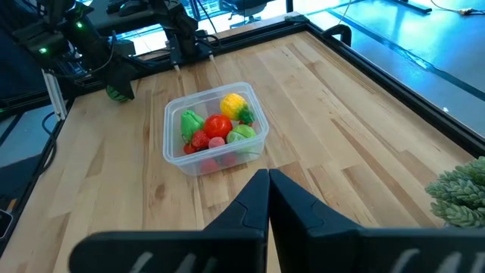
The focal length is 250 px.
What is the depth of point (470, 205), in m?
0.213
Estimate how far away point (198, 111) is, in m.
0.491
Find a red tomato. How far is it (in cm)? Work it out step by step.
Pixel: (217, 125)
Endpoints: (204, 126), (232, 126)
Size in pixels = 232 − 204 = 28 px
Physical size ≈ 5.0 cm
Depth = focal length × physical size ÷ size in pixels = 250 × 5.0 ÷ 28 = 44.6 cm
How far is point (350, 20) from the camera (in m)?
2.855
